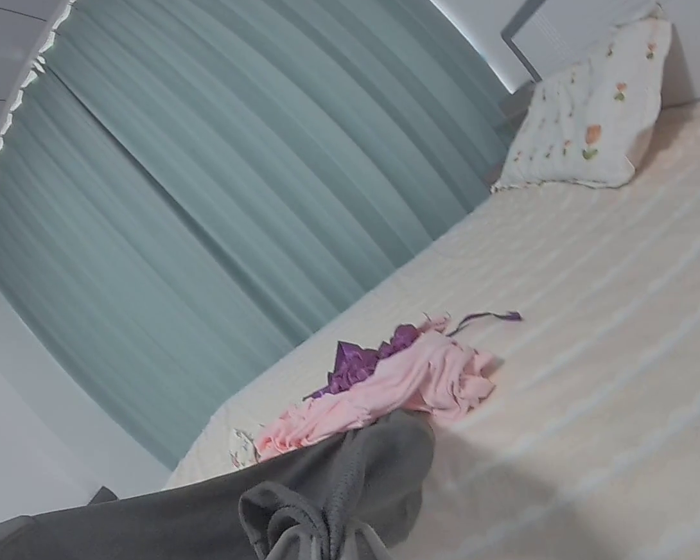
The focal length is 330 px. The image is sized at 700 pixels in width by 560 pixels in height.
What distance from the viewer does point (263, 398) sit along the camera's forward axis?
3.606 ft

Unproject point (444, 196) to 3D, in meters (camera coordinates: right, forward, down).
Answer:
(0.442, 1.568, -0.396)

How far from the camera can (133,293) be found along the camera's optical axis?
1793 mm

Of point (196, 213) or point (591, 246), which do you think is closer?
point (591, 246)

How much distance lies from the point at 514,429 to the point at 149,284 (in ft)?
6.539

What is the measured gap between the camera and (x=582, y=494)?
0.195 m

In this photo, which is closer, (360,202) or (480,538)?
(480,538)

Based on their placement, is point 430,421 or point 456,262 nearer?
point 430,421

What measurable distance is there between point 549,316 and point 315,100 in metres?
1.454

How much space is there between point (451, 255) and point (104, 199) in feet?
6.216

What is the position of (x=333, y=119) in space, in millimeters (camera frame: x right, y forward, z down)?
(-65, 1517, -744)

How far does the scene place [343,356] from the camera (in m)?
0.642

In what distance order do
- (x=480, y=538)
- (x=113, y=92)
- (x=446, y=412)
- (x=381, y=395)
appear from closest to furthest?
(x=480, y=538) → (x=446, y=412) → (x=381, y=395) → (x=113, y=92)

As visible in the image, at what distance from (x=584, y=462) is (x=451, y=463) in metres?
0.144

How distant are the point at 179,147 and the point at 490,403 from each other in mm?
1808

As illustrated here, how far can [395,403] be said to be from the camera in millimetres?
418

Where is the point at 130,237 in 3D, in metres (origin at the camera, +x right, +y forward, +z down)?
(-1.252, 1.710, -0.296)

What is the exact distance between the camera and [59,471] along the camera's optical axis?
157.4cm

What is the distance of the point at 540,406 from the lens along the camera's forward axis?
12.04 inches

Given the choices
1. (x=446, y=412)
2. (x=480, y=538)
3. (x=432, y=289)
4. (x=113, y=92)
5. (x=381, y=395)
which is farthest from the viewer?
(x=113, y=92)

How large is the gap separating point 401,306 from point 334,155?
938 mm

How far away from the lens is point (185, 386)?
1.925 metres

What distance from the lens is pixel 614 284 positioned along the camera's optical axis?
372 millimetres
